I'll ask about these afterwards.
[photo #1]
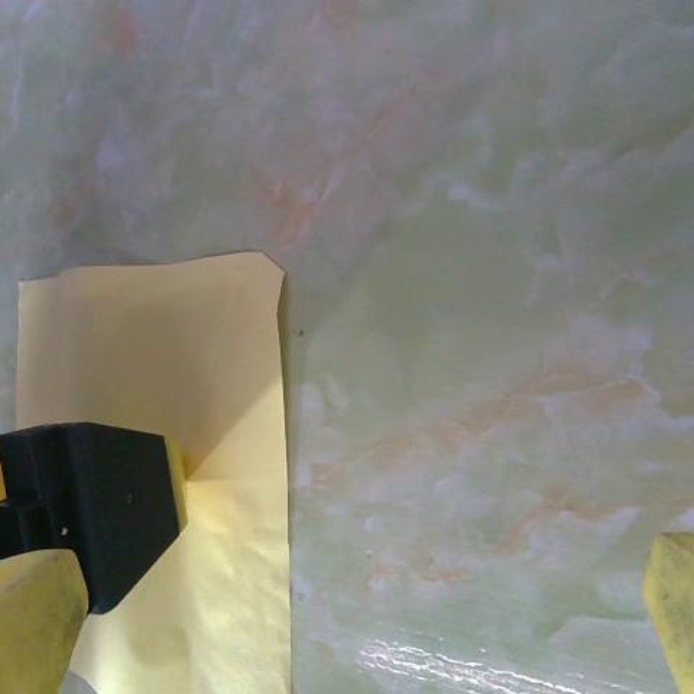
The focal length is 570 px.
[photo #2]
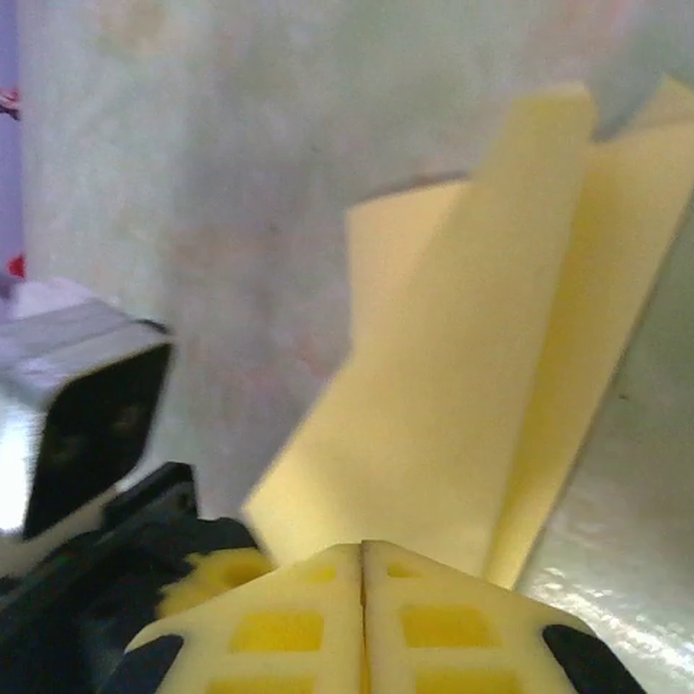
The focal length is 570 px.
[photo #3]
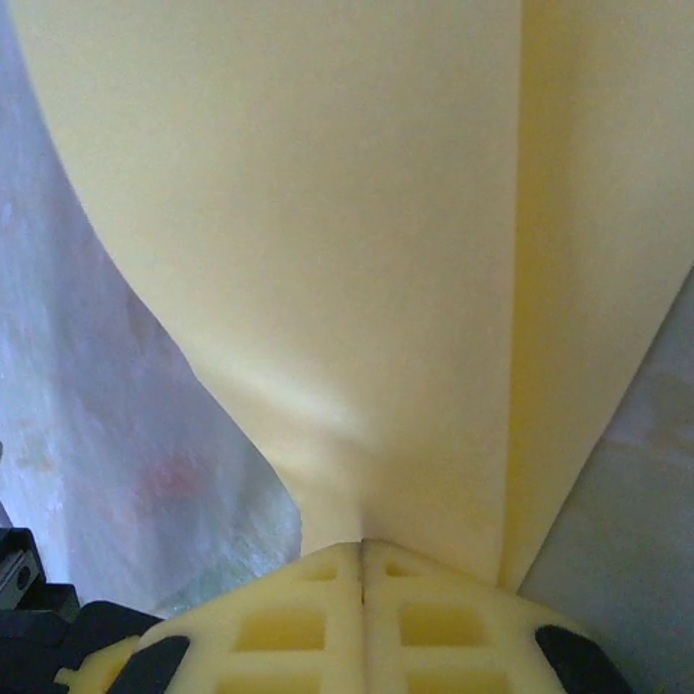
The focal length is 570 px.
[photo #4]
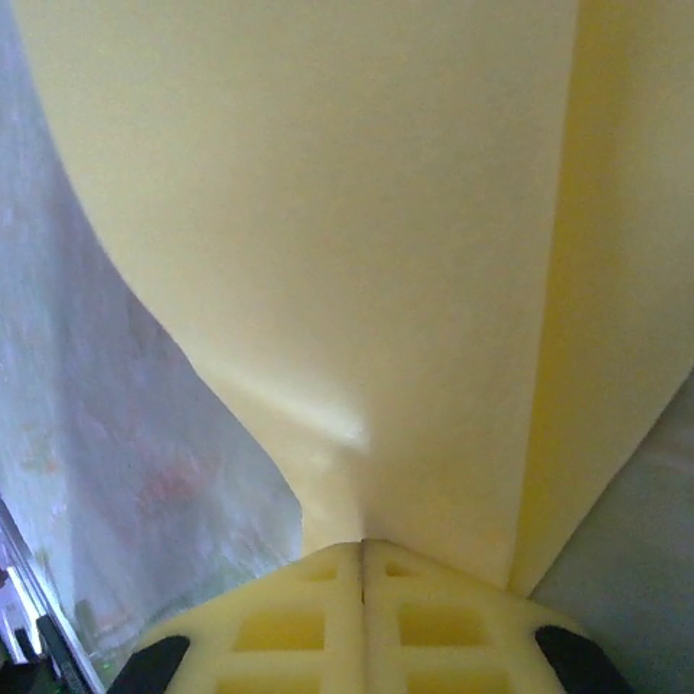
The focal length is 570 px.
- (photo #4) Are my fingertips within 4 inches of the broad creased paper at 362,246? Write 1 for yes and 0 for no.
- 1
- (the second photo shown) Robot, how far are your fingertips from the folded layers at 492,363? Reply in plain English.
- It's 1.9 inches.
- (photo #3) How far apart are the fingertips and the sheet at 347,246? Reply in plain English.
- 2.1 inches in a straight line.
